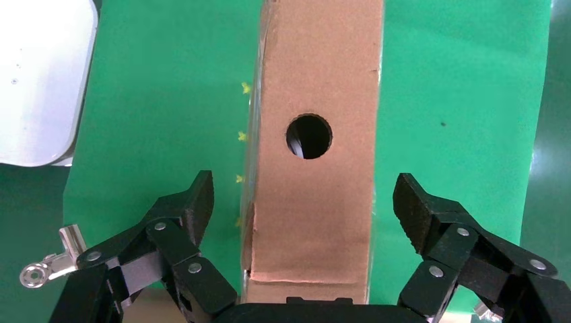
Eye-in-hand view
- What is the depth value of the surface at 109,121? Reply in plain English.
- From the lens, the surface at 109,121 is about 36.2 cm away.
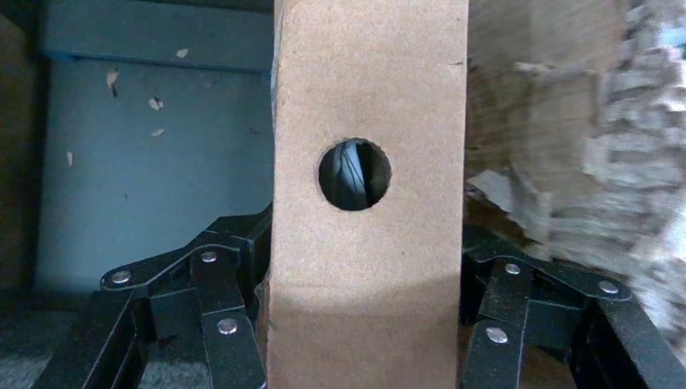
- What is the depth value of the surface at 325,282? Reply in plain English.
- From the lens, the surface at 325,282 is about 11.6 cm away.
